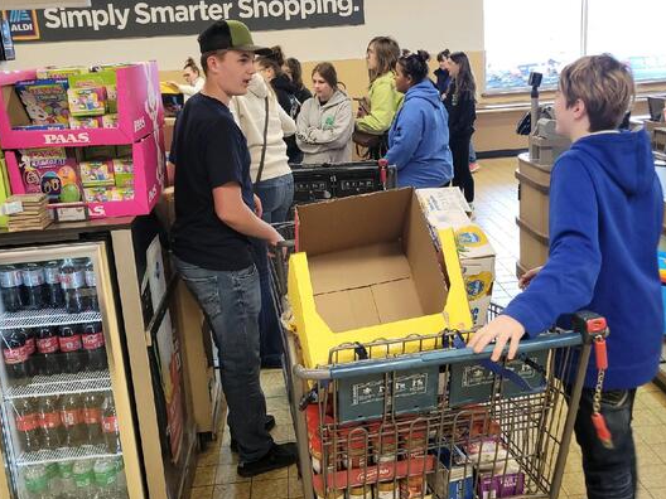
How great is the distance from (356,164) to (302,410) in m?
2.69

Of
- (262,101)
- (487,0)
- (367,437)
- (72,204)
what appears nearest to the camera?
(367,437)

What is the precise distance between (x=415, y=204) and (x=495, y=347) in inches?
25.2

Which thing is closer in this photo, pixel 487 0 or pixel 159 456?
pixel 159 456

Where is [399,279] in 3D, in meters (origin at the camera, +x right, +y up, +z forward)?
(0.20, -0.09, 2.12)

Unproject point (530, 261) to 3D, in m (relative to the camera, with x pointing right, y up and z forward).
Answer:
(1.43, -0.09, 4.96)

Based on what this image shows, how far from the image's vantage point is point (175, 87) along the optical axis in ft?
16.5

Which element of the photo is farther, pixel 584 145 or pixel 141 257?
pixel 141 257

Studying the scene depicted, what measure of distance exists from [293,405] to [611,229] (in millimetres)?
967

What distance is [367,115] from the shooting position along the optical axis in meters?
5.95

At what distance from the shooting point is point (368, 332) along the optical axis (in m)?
1.71

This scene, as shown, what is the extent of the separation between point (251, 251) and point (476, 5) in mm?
8534

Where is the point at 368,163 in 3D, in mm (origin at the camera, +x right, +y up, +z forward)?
(218, 523, 4152)

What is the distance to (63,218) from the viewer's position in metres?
2.28

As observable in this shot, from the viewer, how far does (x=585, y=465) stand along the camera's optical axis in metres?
2.05

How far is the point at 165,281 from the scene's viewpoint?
9.35ft

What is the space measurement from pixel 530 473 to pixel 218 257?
4.47 feet

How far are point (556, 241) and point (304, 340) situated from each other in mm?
684

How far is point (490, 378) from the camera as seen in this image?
5.55ft

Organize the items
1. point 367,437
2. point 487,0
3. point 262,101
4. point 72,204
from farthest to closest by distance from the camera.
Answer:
1. point 487,0
2. point 262,101
3. point 72,204
4. point 367,437

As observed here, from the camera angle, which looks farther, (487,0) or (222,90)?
(487,0)

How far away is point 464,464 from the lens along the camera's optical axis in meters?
1.75

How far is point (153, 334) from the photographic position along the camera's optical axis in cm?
246
